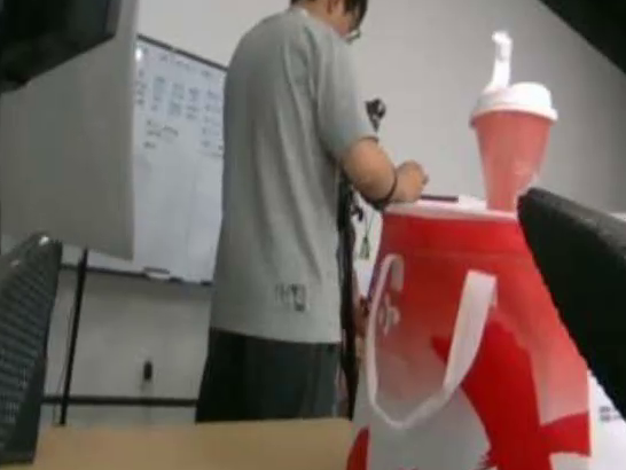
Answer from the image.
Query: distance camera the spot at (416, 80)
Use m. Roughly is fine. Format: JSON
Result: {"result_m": 4.1}
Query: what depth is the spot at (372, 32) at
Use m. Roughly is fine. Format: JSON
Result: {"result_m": 3.8}
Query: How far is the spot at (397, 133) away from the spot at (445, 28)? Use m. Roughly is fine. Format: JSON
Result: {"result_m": 0.9}
